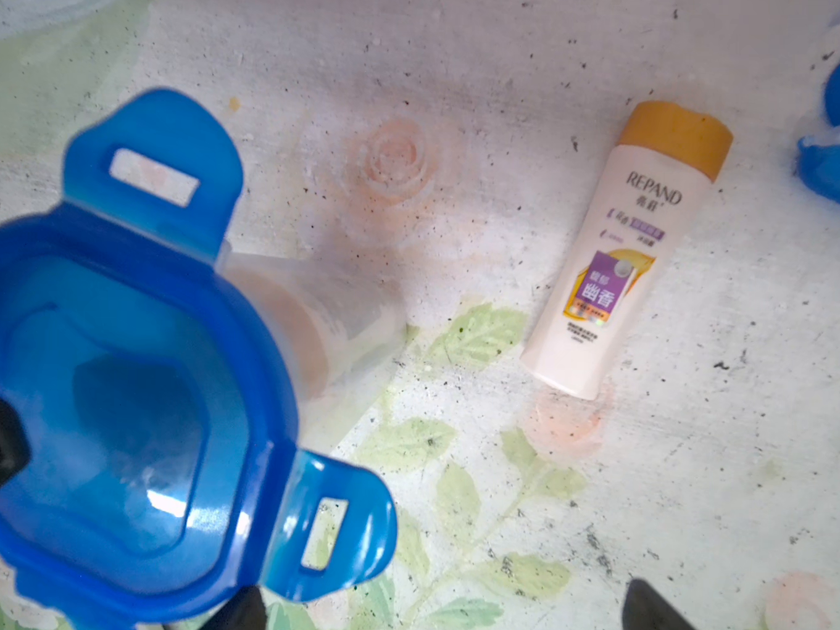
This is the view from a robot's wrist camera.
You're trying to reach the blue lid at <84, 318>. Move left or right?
left

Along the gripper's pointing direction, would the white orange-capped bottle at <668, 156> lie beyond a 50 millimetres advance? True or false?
True

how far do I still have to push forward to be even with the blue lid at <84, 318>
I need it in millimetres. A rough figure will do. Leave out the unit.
15

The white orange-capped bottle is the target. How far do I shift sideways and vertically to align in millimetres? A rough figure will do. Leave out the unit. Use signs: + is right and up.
(+91, +82)

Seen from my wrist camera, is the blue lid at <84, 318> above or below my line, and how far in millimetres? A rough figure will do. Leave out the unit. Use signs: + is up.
+58

